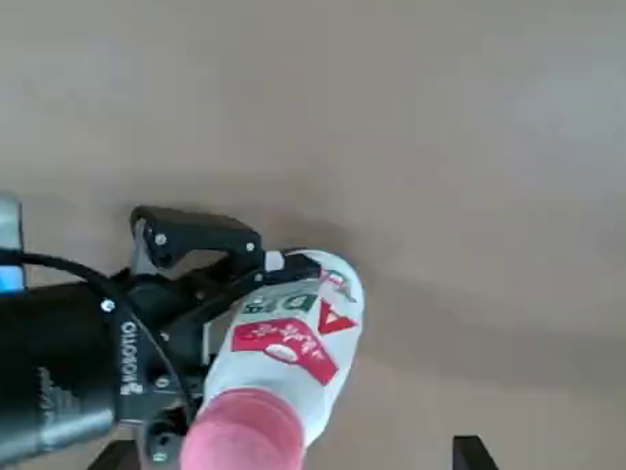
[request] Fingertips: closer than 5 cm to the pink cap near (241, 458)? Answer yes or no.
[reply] Yes.
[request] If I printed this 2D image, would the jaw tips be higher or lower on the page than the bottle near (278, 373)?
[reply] In the 2D image, the jaw tips appear lower than the bottle near (278, 373).
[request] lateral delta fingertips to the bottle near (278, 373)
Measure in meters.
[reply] Around 0.011 m to the left.
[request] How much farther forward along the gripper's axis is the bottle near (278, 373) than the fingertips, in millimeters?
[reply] 46 mm along the approach axis.
